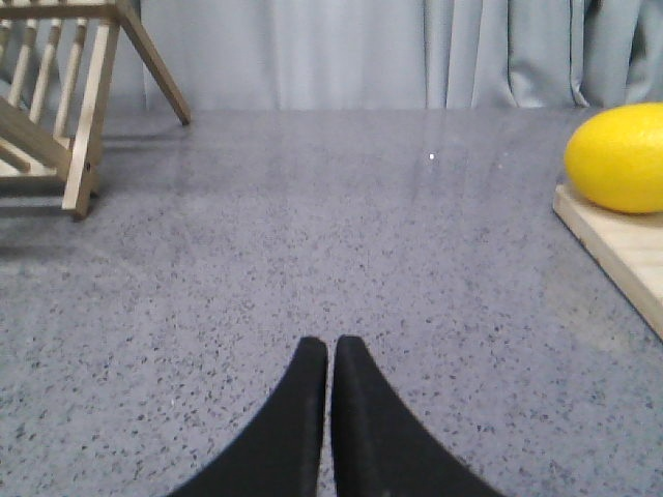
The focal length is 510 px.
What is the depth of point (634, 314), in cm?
26.3
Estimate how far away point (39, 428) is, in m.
0.206
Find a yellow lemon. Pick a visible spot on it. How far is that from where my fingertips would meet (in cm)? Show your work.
Where the fingertips would meet: at (330, 372), depth ≈ 11.6 cm
Yellow lemon: at (613, 157), depth ≈ 30.4 cm
Forward = object depth − fingertip depth = 30.4 − 11.6 = 18.8 cm
Right of the fingertips ≈ 16.6 cm
Down from the fingertips ≈ -7.4 cm
Total distance = √(forward² + right² + down²) = √(18.8² + 16.6² + (-7.4)²) = 26.1 cm
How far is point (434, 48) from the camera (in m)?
0.656
